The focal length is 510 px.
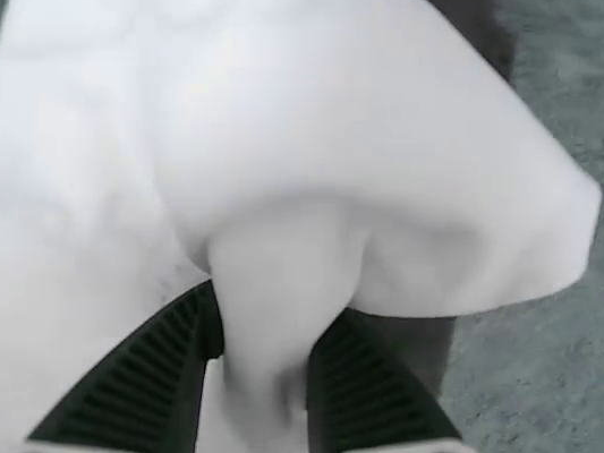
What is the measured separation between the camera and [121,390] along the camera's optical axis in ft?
0.29

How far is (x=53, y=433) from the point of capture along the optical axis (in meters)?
0.08

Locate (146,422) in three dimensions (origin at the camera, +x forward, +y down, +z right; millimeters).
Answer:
(84, 32, -25)

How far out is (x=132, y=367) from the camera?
95mm

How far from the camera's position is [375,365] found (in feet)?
0.33

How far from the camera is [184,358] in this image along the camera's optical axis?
0.10 m

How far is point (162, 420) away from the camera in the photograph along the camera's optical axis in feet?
0.28

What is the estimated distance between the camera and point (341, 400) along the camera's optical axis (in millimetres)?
91

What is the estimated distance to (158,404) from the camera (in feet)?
0.29

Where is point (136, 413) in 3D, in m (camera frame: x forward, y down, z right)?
(0.085, 0.031, -0.027)

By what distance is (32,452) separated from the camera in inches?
2.79

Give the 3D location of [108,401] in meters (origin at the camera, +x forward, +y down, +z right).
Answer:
(0.087, 0.029, -0.033)
